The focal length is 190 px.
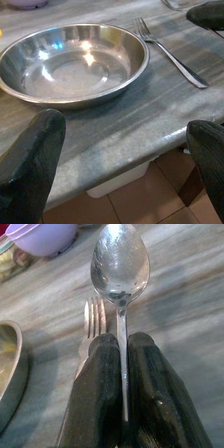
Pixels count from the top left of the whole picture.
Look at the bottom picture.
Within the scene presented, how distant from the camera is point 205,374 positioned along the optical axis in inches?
3.60

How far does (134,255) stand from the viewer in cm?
12.2

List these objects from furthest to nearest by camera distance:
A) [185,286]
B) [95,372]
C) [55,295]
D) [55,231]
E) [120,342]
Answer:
1. [55,231]
2. [55,295]
3. [185,286]
4. [120,342]
5. [95,372]

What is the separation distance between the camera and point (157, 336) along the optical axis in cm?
11.8

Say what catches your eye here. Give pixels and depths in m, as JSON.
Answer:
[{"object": "spoon", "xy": [121, 271], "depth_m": 0.122}]

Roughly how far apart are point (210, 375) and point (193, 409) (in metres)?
0.035

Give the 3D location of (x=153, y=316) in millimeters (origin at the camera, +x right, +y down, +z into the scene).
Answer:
(28, -13, 130)

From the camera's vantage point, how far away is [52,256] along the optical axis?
1.053 feet

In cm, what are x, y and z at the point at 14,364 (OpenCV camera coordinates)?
(-7.2, 2.1, 13.8)

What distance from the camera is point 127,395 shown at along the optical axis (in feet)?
0.242

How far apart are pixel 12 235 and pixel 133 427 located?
0.333 metres

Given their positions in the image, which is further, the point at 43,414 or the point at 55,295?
the point at 55,295

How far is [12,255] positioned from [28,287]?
0.126 m

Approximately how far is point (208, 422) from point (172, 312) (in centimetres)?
6.9

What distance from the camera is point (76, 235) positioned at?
0.328 metres

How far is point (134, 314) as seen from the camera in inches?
5.43

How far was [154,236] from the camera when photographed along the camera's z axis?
20.0 centimetres

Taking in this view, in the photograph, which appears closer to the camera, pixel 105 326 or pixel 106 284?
pixel 106 284
